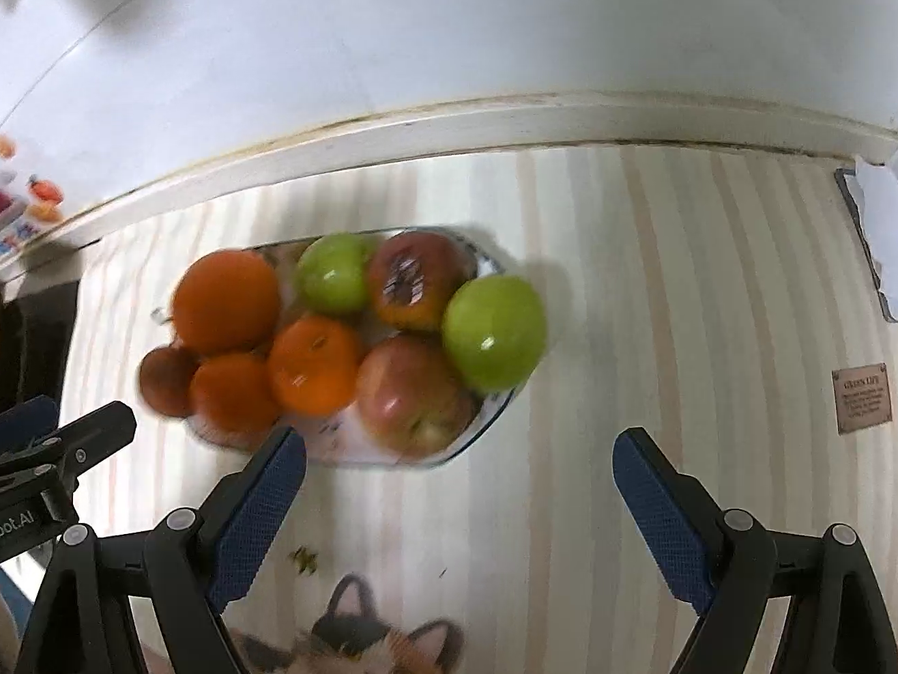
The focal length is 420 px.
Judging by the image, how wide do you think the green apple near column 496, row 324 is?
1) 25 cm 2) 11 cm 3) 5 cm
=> 3
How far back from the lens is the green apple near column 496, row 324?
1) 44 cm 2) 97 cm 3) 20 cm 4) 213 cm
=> 3
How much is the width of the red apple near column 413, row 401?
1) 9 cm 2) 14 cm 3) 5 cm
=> 3
